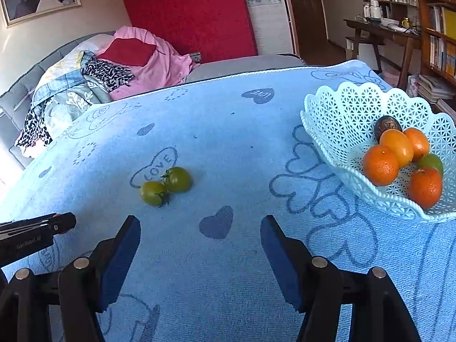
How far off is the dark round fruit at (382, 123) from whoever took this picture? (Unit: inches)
Depth: 7.3 in.
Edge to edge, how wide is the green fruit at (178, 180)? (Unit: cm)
Somewhere near 2.8 cm.
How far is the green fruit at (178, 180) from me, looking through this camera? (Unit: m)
Maybe 0.224 m.
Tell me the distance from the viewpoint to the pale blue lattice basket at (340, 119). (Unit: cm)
About 21.7 cm.
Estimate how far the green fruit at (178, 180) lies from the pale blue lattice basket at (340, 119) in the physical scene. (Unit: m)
It's about 0.202 m.
